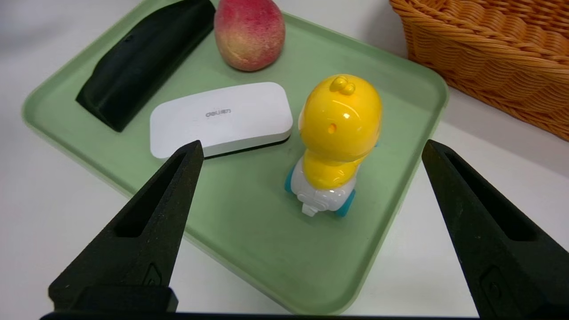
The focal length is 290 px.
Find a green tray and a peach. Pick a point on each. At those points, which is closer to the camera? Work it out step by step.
Green tray: pixel (301, 256), depth ≈ 23.3 cm
Peach: pixel (247, 22), depth ≈ 26.5 cm
Depths: 23.3 < 26.5
Answer: green tray
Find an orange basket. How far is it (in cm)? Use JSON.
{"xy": [492, 42], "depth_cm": 21.5}
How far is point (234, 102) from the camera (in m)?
0.26
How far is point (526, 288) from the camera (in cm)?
6.3
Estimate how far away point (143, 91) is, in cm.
28.9
